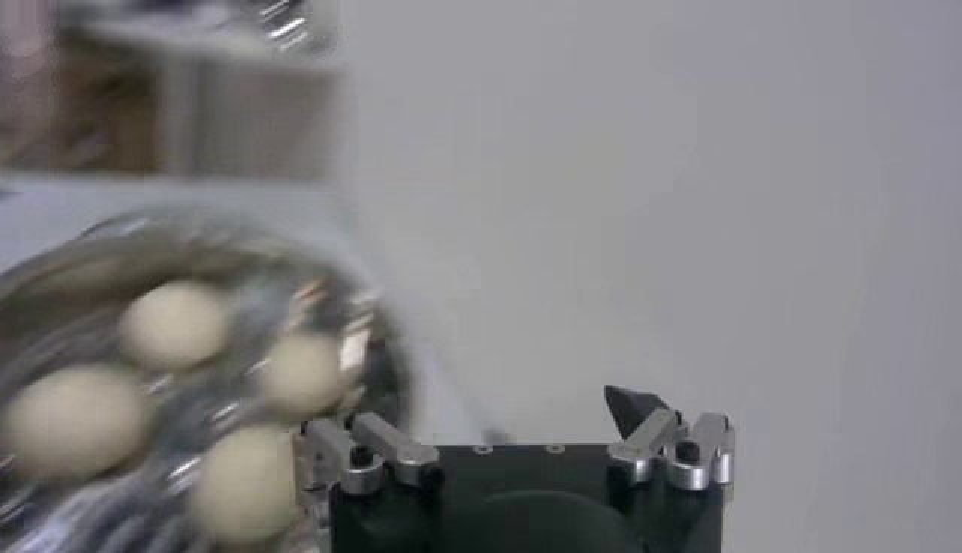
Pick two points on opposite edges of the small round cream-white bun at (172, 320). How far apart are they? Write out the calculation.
True size ~ 7.1 cm
Edge pixels: (155, 289), (197, 362)
Size in the image = sqrt((197 - 155)**2 + (362 - 289)**2) = 84 px
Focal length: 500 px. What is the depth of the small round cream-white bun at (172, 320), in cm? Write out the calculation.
Depth = focal length * true size / size in the image = 500 * 7.1 / 84 = 42.3 cm
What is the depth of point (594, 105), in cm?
48.6
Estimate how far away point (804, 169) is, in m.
0.355
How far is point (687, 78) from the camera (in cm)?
41.3
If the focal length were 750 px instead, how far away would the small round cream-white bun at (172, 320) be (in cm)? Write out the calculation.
Depth = focal length * true size / size in the image = 750 * 7.1 / 84 = 63.4 cm
